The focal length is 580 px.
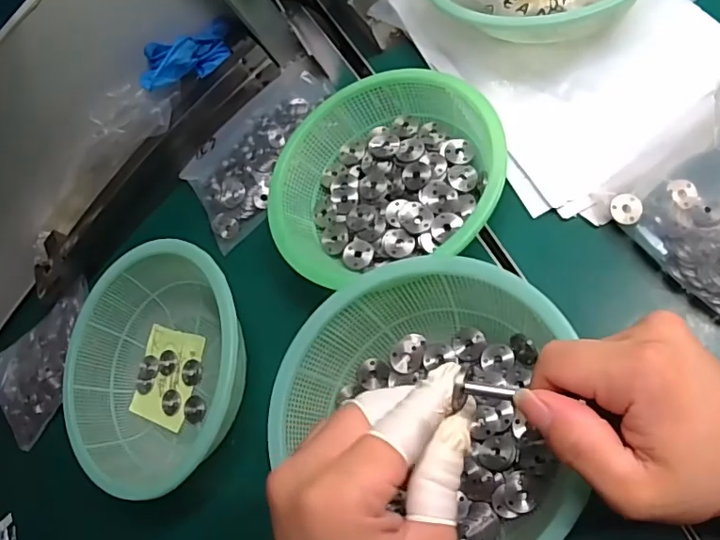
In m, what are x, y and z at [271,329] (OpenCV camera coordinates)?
(-0.068, 0.043, 0.434)

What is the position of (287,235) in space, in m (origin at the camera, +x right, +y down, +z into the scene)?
(-0.051, -0.025, 0.397)

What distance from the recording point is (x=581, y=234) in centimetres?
36.1

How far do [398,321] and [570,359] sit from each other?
0.161 metres

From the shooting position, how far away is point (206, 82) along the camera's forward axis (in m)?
0.485

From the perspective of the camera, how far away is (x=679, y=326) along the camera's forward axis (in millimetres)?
213

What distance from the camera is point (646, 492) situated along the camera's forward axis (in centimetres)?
18.9

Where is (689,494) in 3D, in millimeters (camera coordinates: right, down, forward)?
(126, 87, 186)

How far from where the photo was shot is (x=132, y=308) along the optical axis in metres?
0.481

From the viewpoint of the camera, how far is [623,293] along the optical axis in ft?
1.120

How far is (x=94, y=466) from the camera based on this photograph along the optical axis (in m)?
0.397

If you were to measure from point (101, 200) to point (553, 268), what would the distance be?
39.3 cm

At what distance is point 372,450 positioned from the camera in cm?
20.5

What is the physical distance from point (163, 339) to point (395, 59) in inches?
12.01

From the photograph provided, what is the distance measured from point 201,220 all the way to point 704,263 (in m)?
0.410

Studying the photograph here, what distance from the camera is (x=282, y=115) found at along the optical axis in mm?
495
